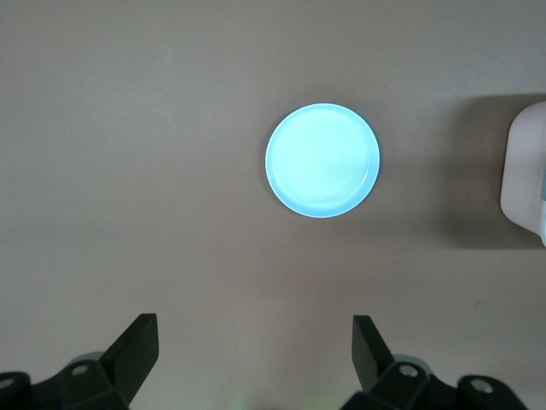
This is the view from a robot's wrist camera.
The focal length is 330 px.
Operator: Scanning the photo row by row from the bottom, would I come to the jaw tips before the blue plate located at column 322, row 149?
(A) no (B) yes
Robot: B
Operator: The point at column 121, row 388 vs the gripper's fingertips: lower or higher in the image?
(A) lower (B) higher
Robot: A
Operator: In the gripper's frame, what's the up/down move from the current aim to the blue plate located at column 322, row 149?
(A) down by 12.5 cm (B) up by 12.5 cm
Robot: B
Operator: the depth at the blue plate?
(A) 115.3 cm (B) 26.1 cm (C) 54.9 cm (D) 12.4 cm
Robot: C
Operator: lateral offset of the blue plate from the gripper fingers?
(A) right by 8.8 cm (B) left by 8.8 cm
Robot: A
